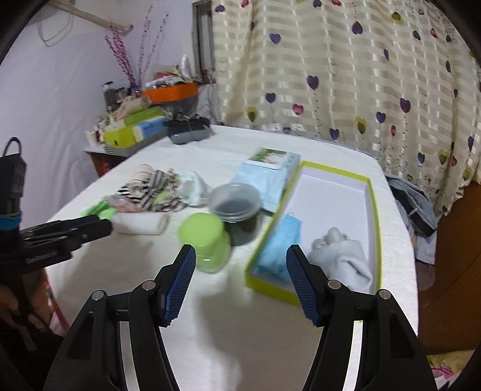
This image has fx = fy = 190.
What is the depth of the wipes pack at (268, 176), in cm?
29.6
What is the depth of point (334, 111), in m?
0.583
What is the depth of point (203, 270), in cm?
21.0
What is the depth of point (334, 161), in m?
0.434
